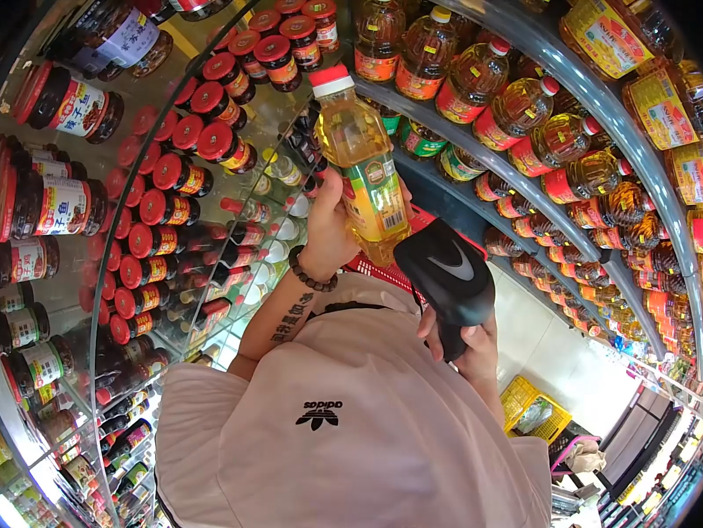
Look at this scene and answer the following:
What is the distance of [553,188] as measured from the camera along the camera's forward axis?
52.4 centimetres

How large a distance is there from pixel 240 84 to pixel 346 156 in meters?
0.41

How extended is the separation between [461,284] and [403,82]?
20.77 inches

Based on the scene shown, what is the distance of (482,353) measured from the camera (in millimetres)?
249

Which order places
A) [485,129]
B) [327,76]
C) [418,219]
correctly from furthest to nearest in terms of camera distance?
[418,219] → [485,129] → [327,76]

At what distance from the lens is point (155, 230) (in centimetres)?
40.2

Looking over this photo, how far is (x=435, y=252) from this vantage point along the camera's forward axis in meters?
0.22

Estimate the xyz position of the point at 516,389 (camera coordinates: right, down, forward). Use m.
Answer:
(1.262, 0.927, 1.594)

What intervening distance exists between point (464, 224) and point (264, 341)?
134.6 centimetres

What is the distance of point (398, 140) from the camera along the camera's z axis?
0.93m

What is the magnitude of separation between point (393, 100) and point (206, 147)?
482 mm

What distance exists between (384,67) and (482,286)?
54.9 cm

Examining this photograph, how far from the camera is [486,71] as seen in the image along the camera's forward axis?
34.5 cm

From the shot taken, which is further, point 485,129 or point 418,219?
point 418,219

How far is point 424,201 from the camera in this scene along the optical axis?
1.48 meters

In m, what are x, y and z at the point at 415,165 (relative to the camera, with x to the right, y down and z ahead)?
(0.248, -0.378, 0.974)

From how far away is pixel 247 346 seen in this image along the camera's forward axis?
0.39 meters

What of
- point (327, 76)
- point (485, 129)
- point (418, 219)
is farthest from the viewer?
point (418, 219)

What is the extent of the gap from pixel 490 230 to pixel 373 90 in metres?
0.97

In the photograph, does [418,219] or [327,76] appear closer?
[327,76]

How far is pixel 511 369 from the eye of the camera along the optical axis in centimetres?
171.1

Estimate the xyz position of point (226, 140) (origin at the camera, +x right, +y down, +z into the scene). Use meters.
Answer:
(-0.196, -0.199, 0.364)
